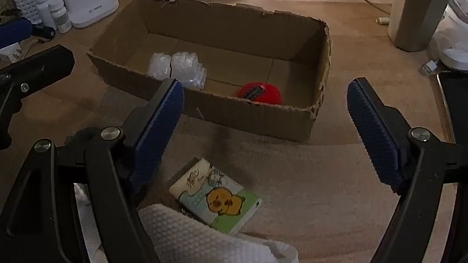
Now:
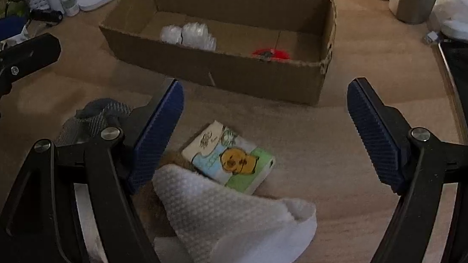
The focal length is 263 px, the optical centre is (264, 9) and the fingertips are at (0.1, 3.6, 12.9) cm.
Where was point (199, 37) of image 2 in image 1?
[189, 68]
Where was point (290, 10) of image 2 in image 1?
[283, 39]
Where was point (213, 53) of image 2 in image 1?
[200, 92]
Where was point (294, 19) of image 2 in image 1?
[287, 49]
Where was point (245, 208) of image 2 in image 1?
[229, 249]
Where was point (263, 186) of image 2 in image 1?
[249, 224]
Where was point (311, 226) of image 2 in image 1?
out of view
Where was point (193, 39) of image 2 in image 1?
[182, 71]
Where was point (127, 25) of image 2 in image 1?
[116, 52]
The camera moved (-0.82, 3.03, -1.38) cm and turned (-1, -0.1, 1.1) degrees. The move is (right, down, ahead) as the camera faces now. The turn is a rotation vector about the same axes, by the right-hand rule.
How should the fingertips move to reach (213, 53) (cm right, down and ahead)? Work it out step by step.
Same point in image 1: (200, 92)
Lens distortion: too large to triangulate
Estimated depth ≈ 22.6 cm
Right of the camera = (x − centre x) × depth ÷ focal length = (213 − 264) × 22.6 ÷ 263 = -4.4 cm
Down from the camera = (y − centre y) × depth ÷ focal length = (53 − 9) × 22.6 ÷ 263 = 3.8 cm
Offset = (right, down, depth) − fingertips = (-4.4, 3.8, 22.6) − (0.1, 3.6, 12.9) = (-4.5, 0.2, 9.7) cm
Is that point where the fingertips would close? no
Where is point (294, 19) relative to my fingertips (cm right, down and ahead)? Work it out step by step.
Same point in image 1: (287, 49)
Lens distortion: small
Without the rotation = (287, 49) rotated by (1, 0.1, -1.1) degrees = (288, 44)
Parallax in y = 44 − 19 = 25 px
Pixels from centre = 44 − 9 = 35 px
Depth = (focal length × move down − pixels from centre × move ahead) ÷ parallax = (263 × 3.03 − 35 × (-1.38)) ÷ 25 = (796.89 − (-48.3)) ÷ 25 = 845.19 ÷ 25 = 33.8 cm
Right of the camera = (x − centre x) × depth ÷ focal length = (294 − 264) × 33.8 ÷ 263 = 3.9 cm
Down from the camera = (y − centre y) × depth ÷ focal length = (19 − 9) × 33.8 ÷ 263 = 1.3 cm
Offset = (right, down, depth) − fingertips = (3.9, 1.3, 33.8) − (0.1, 3.6, 12.9) = (3.8, -2.3, 20.9) cm
Is that point where the fingertips would close? no
